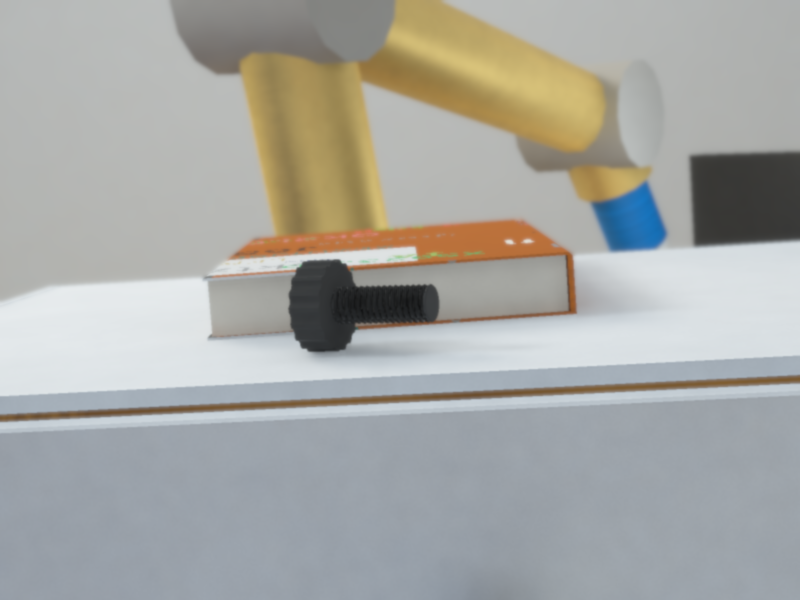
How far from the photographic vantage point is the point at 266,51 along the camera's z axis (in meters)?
0.894

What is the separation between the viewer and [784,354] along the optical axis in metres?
0.381

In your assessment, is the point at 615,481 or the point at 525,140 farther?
the point at 525,140

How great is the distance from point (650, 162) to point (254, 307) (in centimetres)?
89.0

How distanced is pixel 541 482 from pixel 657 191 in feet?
12.554

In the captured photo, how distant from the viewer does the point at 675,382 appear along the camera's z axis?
2.260ft

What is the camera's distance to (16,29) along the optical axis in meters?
4.619

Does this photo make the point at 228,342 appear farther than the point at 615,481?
Yes

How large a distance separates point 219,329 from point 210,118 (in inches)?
159.90

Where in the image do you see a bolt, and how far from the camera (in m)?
(345, 304), 0.436 m

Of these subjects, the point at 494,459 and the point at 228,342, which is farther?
the point at 228,342

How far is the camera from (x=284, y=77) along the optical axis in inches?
35.30

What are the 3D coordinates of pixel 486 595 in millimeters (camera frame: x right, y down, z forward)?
(23, 80, 384)

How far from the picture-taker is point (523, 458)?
1.239 feet

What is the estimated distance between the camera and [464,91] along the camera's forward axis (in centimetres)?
107.8

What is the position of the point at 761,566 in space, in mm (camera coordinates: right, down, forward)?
(95, 70, 374)

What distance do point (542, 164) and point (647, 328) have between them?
2.986ft

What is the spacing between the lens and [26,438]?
0.394 meters
